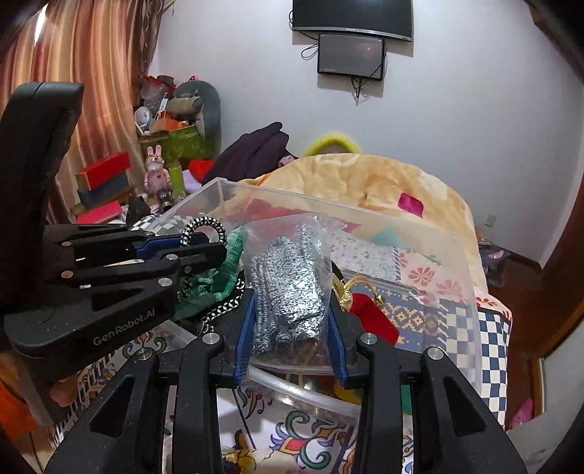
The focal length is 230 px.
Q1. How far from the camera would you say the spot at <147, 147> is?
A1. 135.2 centimetres

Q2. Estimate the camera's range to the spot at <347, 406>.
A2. 7.3 centimetres

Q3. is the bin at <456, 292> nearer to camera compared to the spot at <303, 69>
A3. yes

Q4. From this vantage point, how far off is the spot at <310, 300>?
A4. 10.5 centimetres

